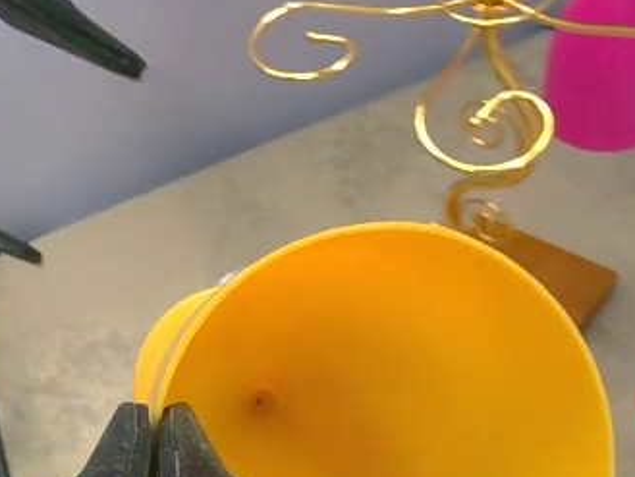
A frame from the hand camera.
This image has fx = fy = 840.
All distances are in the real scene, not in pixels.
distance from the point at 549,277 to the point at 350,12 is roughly 33.2 centimetres
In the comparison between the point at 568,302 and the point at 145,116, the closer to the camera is the point at 568,302.
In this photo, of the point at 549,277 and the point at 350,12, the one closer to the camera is the point at 549,277.
